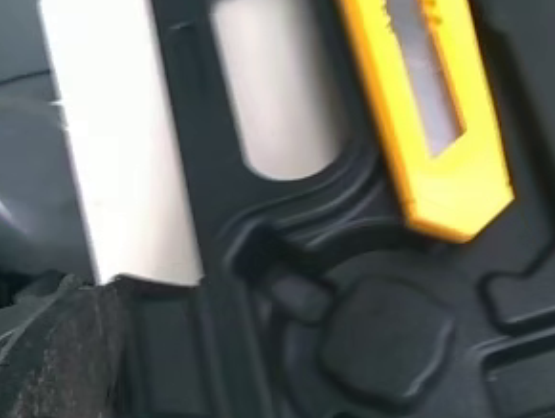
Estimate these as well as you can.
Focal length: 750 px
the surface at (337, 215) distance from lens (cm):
17
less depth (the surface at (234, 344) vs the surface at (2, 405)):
surface at (2, 405)
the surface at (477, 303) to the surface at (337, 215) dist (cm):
4
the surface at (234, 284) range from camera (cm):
16
